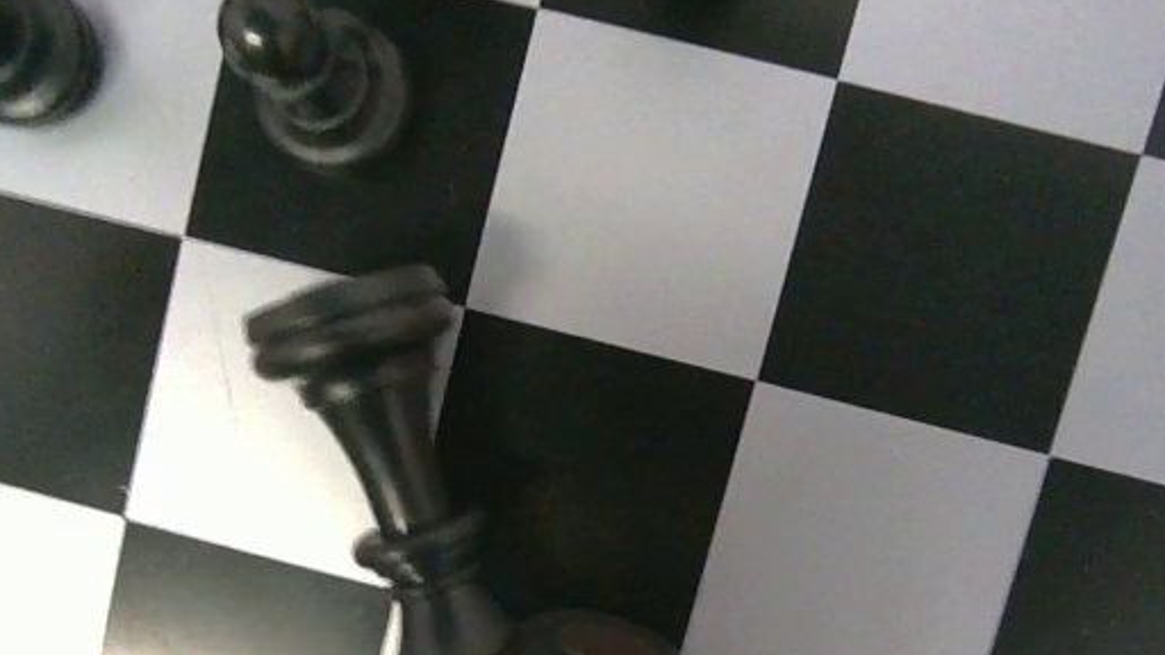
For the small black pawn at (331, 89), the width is 0.014 metres.
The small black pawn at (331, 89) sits 0.084 metres from the camera.
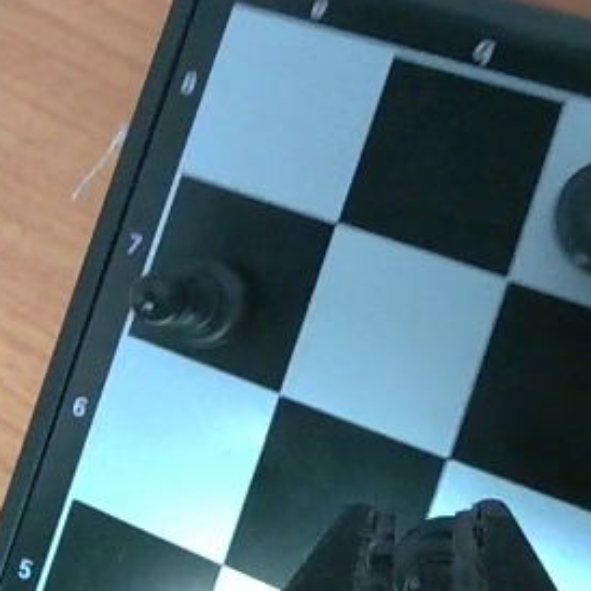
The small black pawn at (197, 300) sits 0.140 metres from the camera.
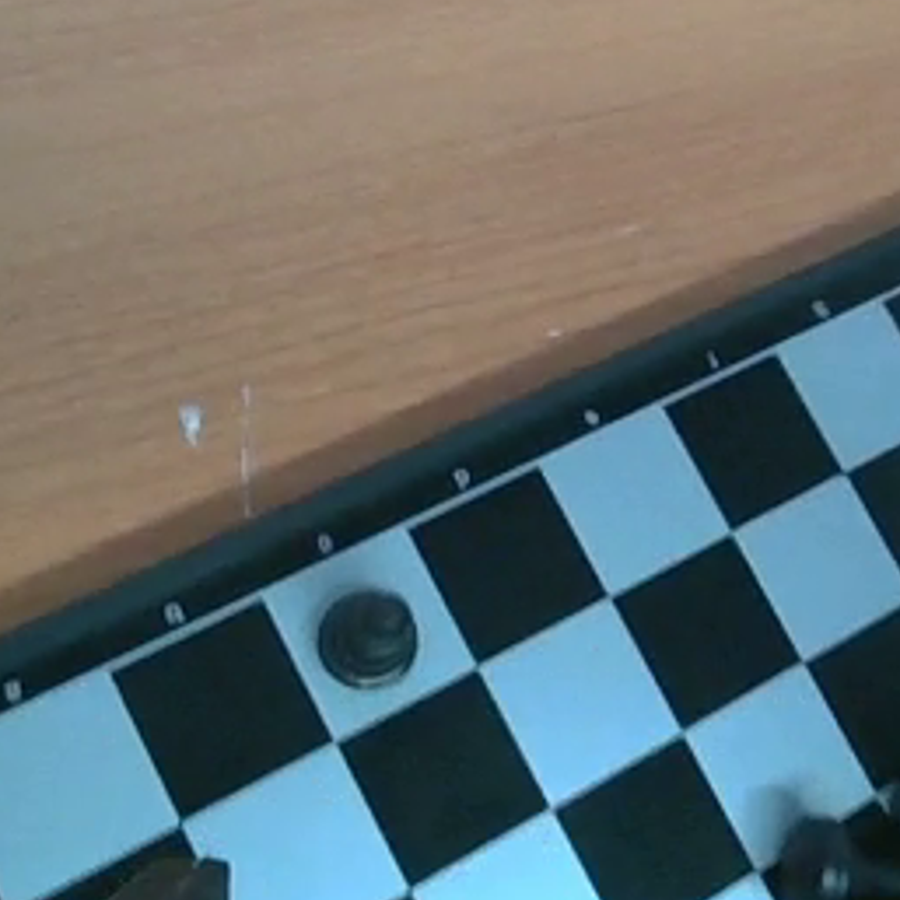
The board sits 0.304 metres from the camera.
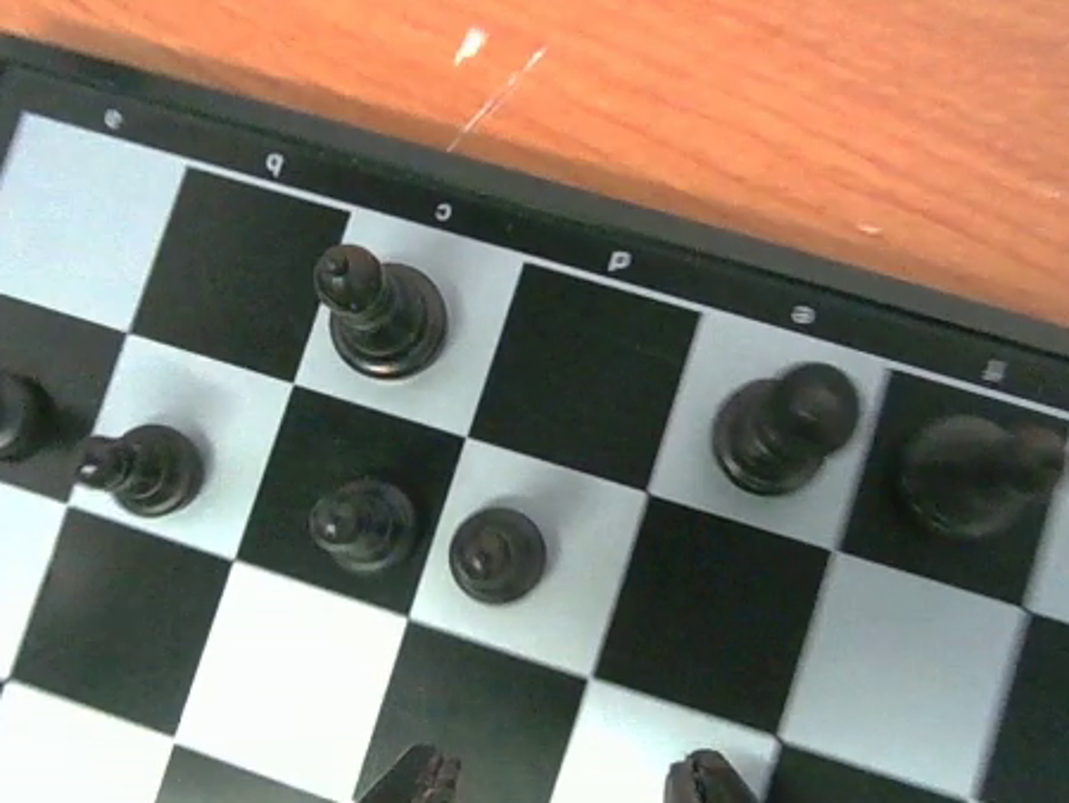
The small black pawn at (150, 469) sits 0.148 metres from the camera.
